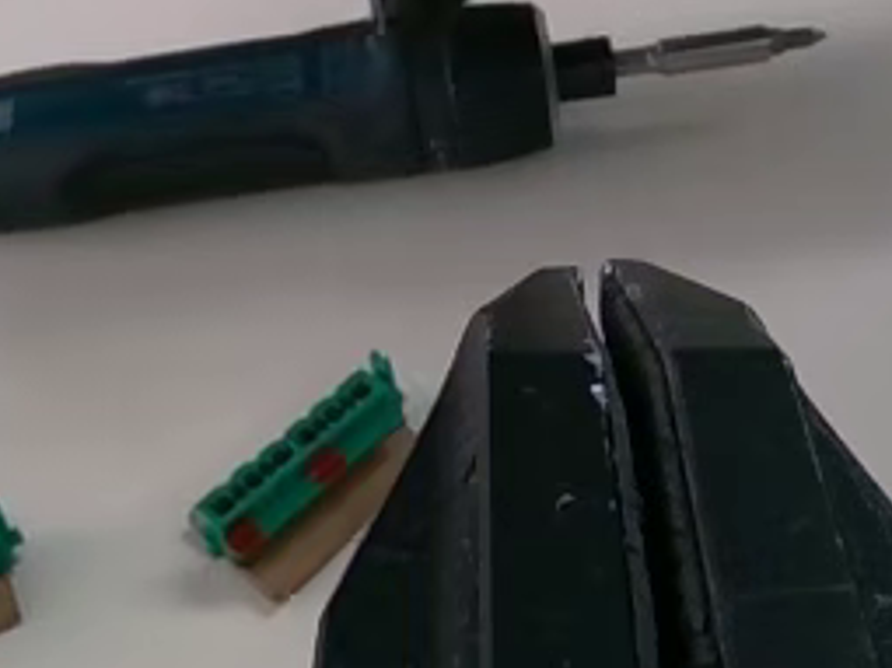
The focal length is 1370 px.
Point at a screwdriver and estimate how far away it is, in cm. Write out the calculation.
Location: (89, 141)
Opposite edges: (326, 28), (348, 180)
Span in pixels = √((348 - 326)² + (180 - 28)²) = 154 px
Actual span ≈ 3.7 cm
Depth = focal length · actual span / span in pixels = 1370 · 3.7 / 154 = 32.9 cm
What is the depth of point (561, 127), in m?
0.35
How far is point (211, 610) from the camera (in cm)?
26.1
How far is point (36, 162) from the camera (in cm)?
32.5
